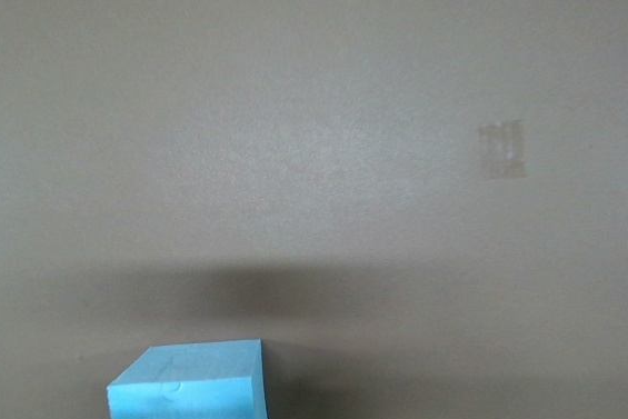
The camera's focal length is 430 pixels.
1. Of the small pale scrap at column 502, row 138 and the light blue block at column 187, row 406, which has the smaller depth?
light blue block
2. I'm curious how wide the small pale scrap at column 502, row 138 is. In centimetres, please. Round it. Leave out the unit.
2
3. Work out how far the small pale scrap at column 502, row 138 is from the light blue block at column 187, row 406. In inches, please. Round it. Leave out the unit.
8
